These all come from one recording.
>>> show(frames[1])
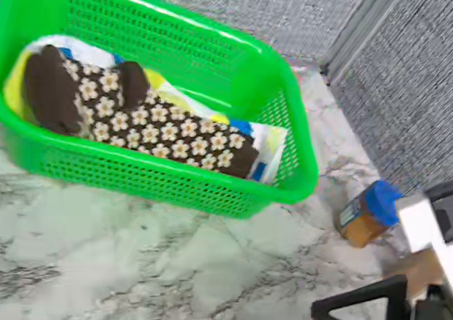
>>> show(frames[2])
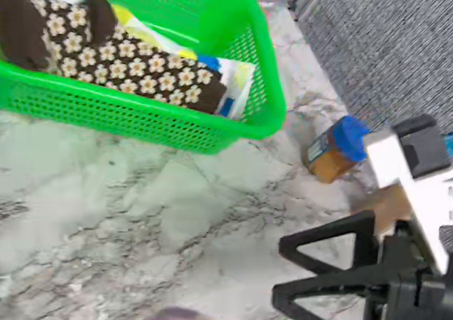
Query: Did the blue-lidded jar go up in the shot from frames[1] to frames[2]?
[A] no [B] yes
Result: B
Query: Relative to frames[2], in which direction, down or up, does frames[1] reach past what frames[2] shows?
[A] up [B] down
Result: A
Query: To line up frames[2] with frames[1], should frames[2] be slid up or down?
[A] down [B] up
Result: A
